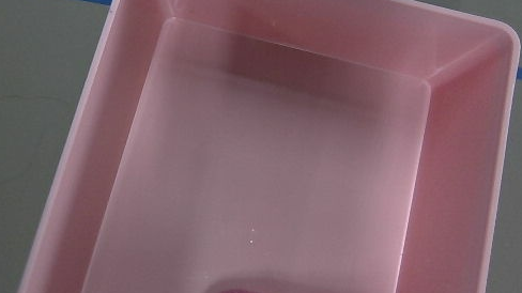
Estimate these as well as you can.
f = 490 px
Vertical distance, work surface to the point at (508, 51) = 10 cm
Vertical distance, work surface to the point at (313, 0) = 8 cm
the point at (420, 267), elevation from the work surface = 3 cm
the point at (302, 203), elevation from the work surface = 0 cm
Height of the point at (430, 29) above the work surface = 8 cm
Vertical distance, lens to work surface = 39 cm
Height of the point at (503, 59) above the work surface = 9 cm
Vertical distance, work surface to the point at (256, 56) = 0 cm
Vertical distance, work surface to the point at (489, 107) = 8 cm
